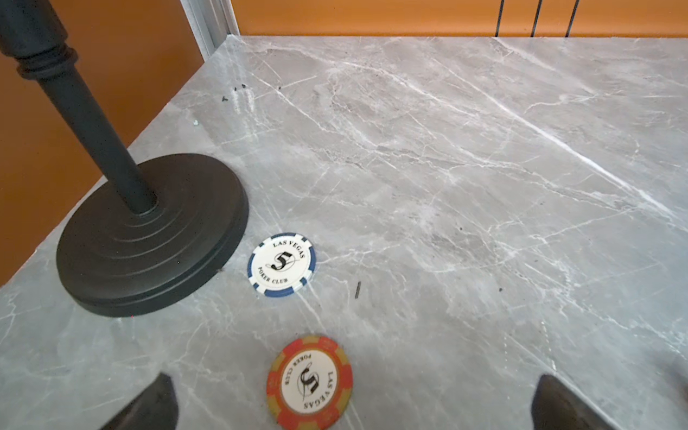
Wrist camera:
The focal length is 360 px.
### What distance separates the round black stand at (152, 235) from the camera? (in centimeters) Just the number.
22

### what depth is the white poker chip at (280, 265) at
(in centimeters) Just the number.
22

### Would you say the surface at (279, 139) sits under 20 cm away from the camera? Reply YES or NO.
NO

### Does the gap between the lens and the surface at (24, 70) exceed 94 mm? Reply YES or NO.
YES

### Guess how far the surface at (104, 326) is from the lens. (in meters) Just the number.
0.21

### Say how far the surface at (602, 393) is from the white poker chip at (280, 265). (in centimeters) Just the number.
17

